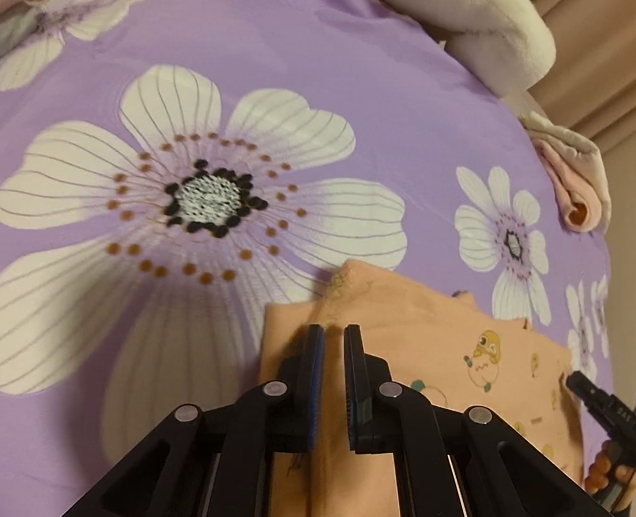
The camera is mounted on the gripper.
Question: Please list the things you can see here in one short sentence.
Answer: There is a purple flowered sheet, a folded peach cloth, a rolled pink and cream fabric, a fluffy white item, black grippers and part of a hand.

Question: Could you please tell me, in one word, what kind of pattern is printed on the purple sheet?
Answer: Floral

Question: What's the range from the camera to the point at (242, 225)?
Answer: 14.1 centimetres

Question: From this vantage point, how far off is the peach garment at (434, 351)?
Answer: 15.2 centimetres

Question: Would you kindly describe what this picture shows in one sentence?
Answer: A black two-jawed gripper is positioned over a folded peach cloth with small cartoon prints, lying on a purple bedsheet with large white flowers.

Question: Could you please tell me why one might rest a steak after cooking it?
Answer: To help it keep its juices

